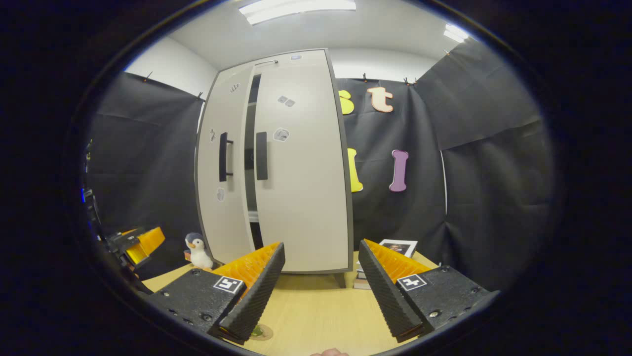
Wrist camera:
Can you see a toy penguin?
yes

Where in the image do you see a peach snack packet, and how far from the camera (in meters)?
I can't tell, because I don't see any peach snack packet.

